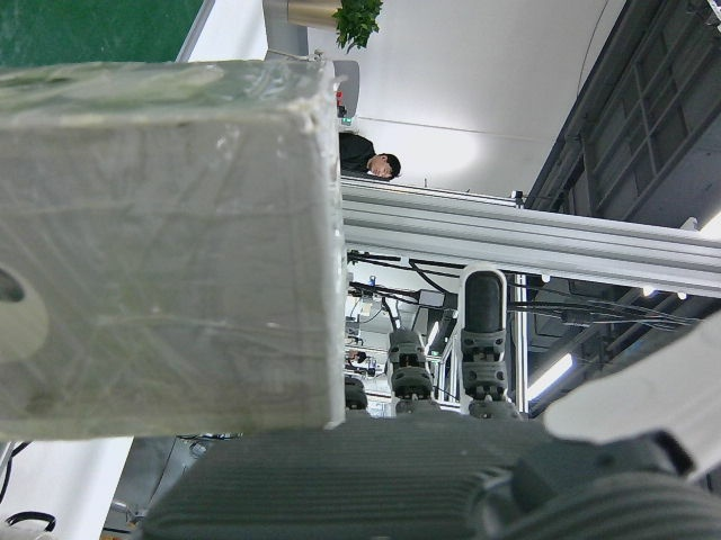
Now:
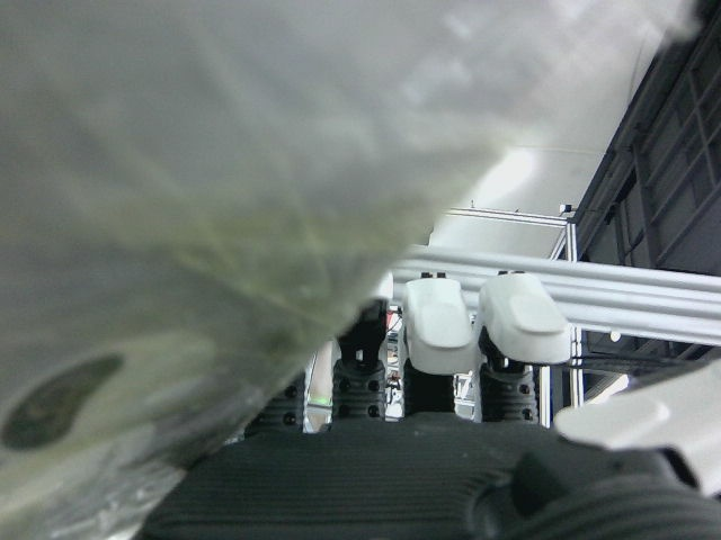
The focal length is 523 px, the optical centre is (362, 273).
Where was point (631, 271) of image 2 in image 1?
[565, 217]
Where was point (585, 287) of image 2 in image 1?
[521, 230]
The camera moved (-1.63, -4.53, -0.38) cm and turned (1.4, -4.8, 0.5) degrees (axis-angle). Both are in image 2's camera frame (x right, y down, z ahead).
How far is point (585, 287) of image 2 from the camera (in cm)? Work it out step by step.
Same point in image 1: (521, 230)
Lens distortion: small
With the camera's turn undone = (521, 230) rotated by (-1.4, 4.8, -0.5) degrees = (570, 240)
Parallax in y = 240 - 287 = -47 px
Pixels from centre = 240 - 273 = -33 px
Depth = (focal length * move down - pixels from centre * move ahead) / parallax = (523 * (-4.53) - (-33) * (-0.38)) / (-47) = (-2369.19 - 12.54) / (-47) = -2381.73 / (-47) = 50.7 cm
